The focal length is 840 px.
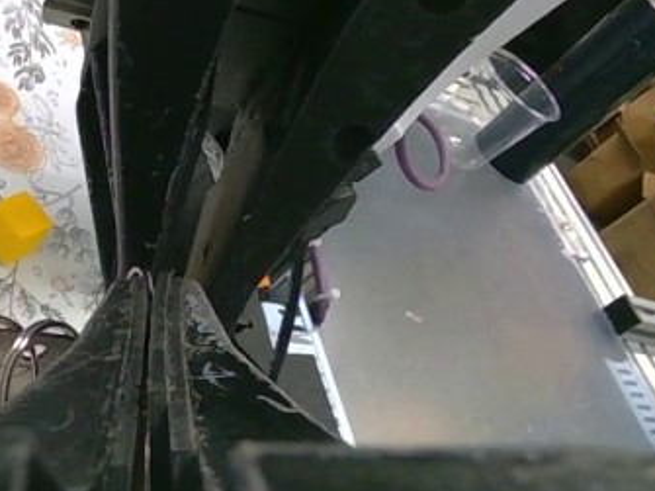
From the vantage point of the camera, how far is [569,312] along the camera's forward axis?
0.80 metres

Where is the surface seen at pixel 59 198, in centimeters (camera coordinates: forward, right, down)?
(47.7, -15.8, -2.7)

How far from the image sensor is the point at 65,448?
0.239 ft

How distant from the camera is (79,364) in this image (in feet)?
0.32

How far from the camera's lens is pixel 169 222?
159mm

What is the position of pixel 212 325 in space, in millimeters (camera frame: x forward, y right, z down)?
(115, -16, 11)

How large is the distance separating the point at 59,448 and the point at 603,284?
853 mm

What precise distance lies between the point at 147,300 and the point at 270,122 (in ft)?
0.17

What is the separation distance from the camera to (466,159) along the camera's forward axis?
2.792 feet

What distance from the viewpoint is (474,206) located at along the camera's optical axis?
804mm

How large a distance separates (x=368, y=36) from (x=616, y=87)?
0.73 meters

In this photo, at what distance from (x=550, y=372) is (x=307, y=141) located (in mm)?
596

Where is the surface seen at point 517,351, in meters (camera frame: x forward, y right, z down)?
(0.697, 0.142, 0.081)

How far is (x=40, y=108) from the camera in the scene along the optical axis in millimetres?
512

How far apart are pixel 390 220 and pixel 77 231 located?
0.971 ft

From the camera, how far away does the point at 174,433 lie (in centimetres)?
7.9

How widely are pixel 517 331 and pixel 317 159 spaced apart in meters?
0.59

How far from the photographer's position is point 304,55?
15.2 cm
